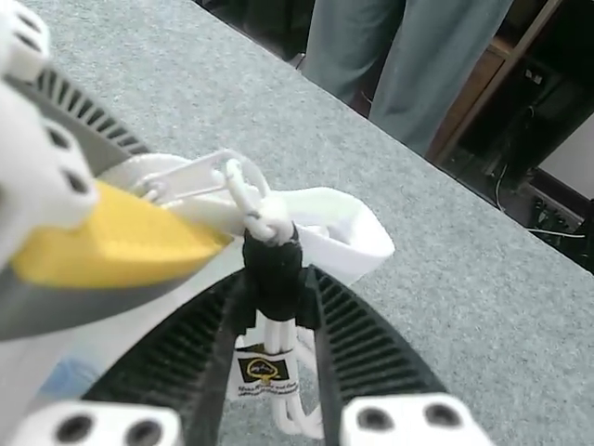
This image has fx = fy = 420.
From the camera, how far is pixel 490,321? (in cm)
Approximately 35.8 centimetres.
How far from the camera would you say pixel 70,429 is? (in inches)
Roughly 2.9 inches.
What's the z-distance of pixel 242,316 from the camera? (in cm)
About 12.2 centimetres from the camera.
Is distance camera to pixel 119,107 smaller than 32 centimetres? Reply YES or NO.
NO
